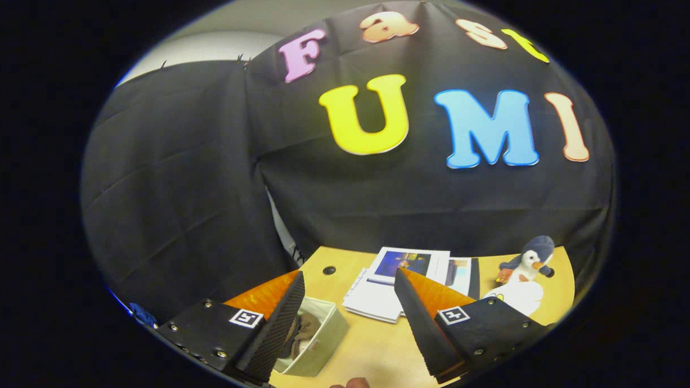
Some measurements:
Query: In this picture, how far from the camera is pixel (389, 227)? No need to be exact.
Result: 28 inches.
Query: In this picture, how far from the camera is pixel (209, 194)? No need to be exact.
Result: 28 inches.
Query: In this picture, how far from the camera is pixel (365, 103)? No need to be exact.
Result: 23 inches.
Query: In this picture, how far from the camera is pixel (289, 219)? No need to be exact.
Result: 40 inches.
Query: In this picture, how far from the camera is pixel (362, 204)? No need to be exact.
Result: 29 inches.
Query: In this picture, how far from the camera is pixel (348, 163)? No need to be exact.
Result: 28 inches.
